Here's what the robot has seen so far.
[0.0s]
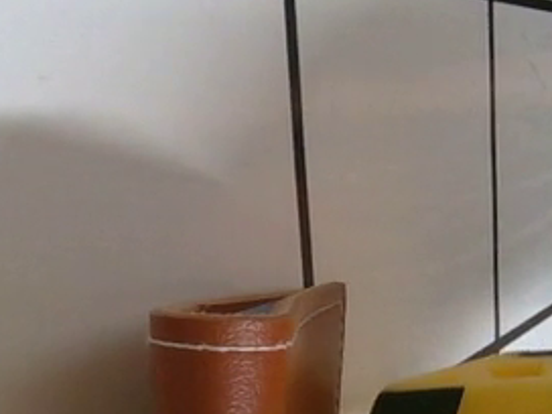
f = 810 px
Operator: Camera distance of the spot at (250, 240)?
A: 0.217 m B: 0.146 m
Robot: B
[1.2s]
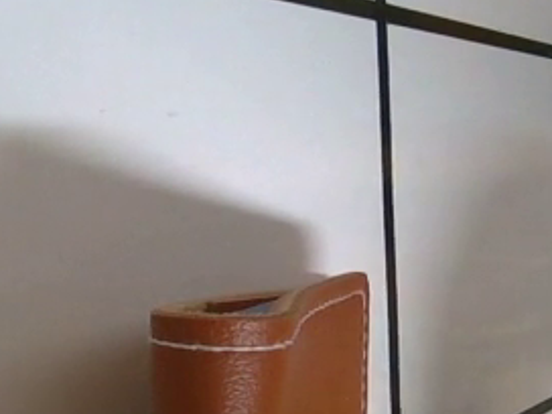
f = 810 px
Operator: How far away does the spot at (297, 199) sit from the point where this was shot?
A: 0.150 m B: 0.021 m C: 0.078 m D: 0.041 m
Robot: A
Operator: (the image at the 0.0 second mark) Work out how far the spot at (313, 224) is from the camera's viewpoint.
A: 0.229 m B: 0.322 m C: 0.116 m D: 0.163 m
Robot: D
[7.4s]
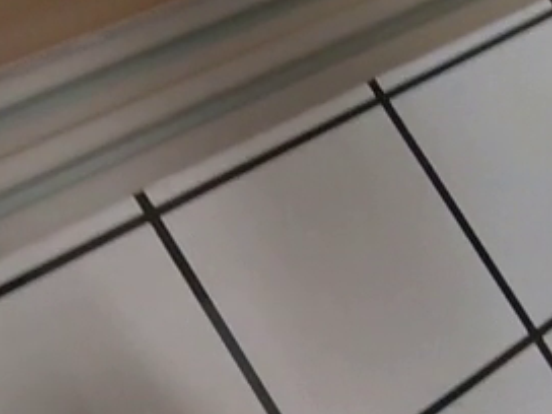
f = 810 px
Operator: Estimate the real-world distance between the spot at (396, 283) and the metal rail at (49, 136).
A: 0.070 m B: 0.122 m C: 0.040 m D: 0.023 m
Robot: B
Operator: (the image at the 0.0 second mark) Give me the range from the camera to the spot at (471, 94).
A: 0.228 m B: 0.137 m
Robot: A
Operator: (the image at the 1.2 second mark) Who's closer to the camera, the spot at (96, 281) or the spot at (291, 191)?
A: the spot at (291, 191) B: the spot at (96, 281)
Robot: B
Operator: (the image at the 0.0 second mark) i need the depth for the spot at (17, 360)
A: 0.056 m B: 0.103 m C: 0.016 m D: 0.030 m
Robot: B
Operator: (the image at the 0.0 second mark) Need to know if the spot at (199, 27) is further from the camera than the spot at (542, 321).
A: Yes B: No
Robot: B
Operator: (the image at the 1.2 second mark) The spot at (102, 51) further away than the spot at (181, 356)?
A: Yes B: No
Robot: A
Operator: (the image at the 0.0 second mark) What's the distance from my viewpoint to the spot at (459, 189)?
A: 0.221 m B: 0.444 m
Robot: A
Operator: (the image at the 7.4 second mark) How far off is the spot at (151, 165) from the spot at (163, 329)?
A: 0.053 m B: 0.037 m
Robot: A
